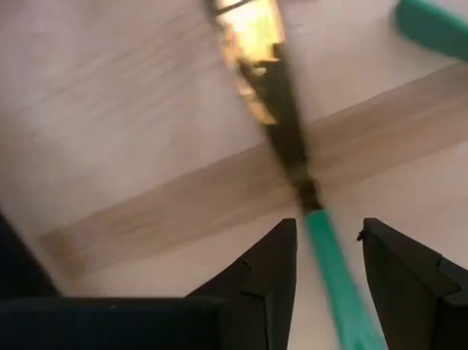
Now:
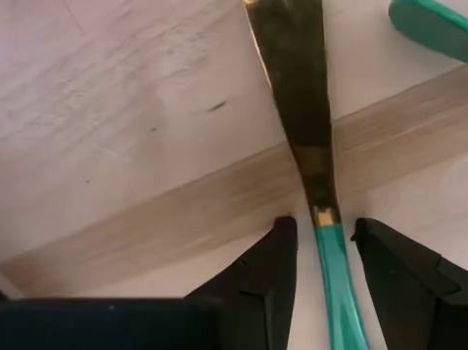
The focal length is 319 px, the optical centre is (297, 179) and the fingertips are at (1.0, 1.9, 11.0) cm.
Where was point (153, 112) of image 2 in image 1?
[191, 97]
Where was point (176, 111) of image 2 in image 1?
[210, 99]
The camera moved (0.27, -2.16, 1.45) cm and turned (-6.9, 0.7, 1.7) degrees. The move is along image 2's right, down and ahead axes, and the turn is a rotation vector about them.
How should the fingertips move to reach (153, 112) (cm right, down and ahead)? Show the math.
Same point in image 1: (191, 97)
Lens distortion: small
Without the rotation = (191, 97) rotated by (6.9, -0.7, -1.7) degrees = (179, 58)
Shift in y = 58 − 112 = -54 px
Pixels from centre = 58 − 179 = -121 px
Depth = (focal length × move down − pixels from centre × move ahead) / shift = (319 × (-2.16) − (-121) × 1.45) / (-54) = (-689.04 − (-175.45)) / (-54) = -513.59 / (-54) = 9.5 cm
Right of the camera = (x − centre x) × depth / focal length = (153 − 297) × 9.5 / 319 = -4.3 cm
Down from the camera = (y − centre y) × depth / focal length = (112 − 179) × 9.5 / 319 = -2.0 cm
From the fingertips = (right, down, depth) − fingertips = (-4.3, -2.0, 9.5) − (1.0, 1.9, 11.0) = (-5.3, -3.9, -1.5) cm
Is that point where the fingertips would close? no
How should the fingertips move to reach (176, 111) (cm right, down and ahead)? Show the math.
Same point in image 1: (210, 99)
Lens distortion: small
Without the rotation = (210, 99) rotated by (6.9, -0.7, -1.7) degrees = (199, 59)
Shift in y = 59 − 111 = -52 px
Pixels from centre = 59 − 179 = -120 px
Depth = (focal length × move down − pixels from centre × move ahead) / shift = (319 × (-2.16) − (-120) × 1.45) / (-52) = (-689.04 − (-174)) / (-52) = -515.04 / (-52) = 9.9 cm
Right of the camera = (x − centre x) × depth / focal length = (176 − 297) × 9.9 / 319 = -3.8 cm
Down from the camera = (y − centre y) × depth / focal length = (111 − 179) × 9.9 / 319 = -2.1 cm
From the fingertips = (right, down, depth) − fingertips = (-3.8, -2.1, 9.9) − (1.0, 1.9, 11.0) = (-4.8, -4.0, -1.1) cm
Is that point where the fingertips would close? no
